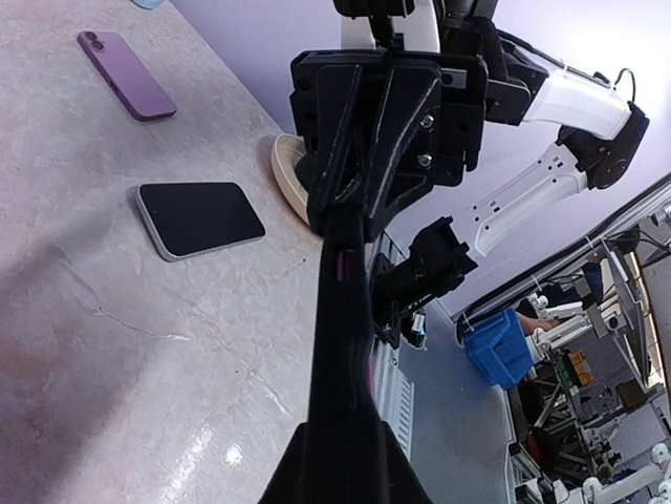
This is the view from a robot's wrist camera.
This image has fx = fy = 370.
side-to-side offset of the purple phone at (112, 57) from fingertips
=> Left 248 mm
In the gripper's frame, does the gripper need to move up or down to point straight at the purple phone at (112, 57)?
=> Up
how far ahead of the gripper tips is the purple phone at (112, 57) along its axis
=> 320 mm
